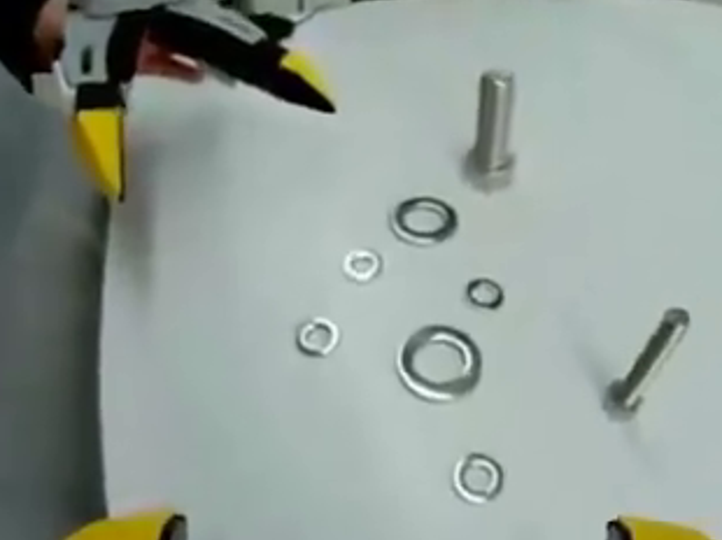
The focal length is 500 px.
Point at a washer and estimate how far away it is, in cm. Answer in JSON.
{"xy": [427, 222], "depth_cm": 26.4}
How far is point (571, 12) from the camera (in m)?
0.501
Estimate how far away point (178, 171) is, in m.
0.314
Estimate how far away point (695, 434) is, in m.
0.177
